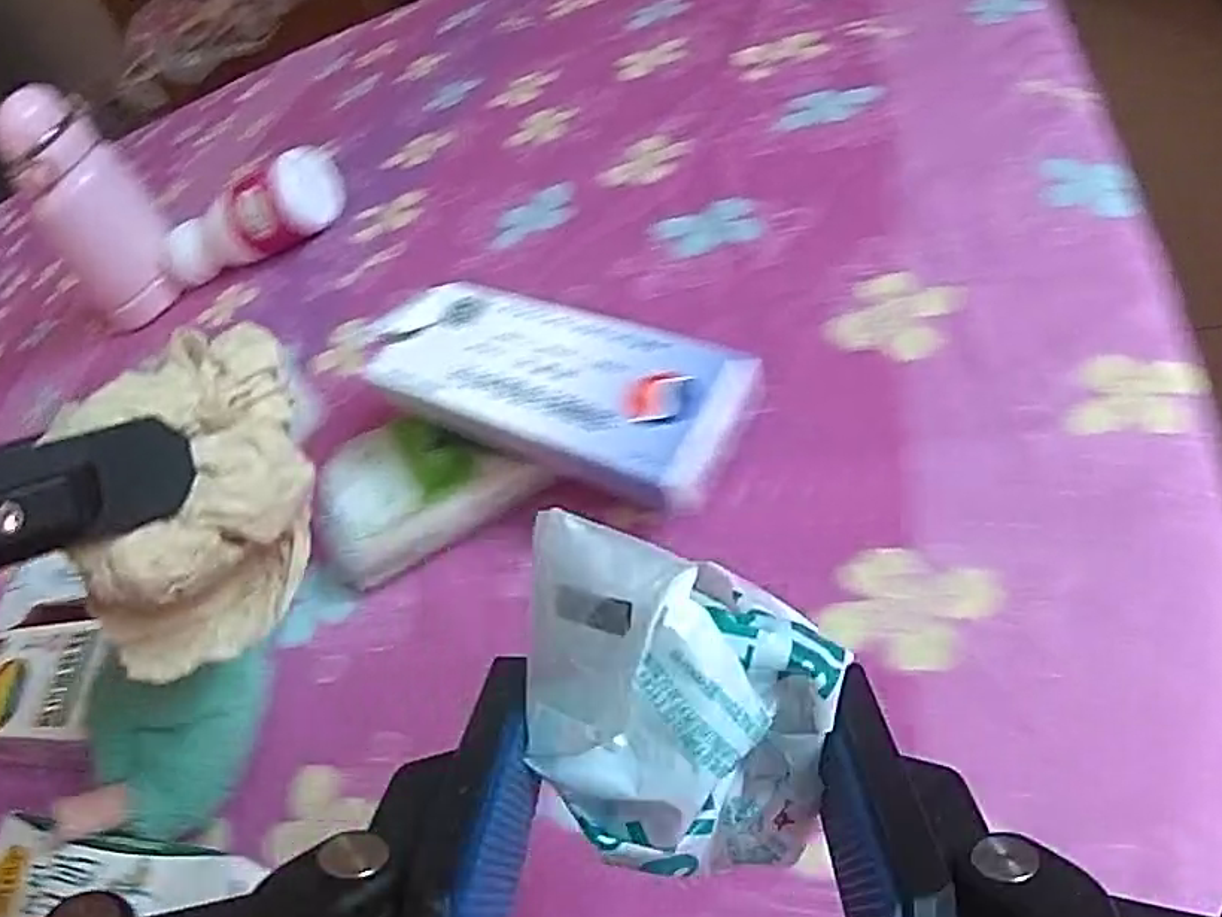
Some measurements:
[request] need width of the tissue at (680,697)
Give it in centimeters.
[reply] I'd say 3.4 cm.
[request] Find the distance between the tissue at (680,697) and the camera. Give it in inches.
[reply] Maybe 3.7 in.
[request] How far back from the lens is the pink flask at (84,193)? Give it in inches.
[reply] Its depth is about 17.4 in.
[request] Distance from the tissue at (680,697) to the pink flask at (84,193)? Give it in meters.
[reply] Close to 0.515 m.
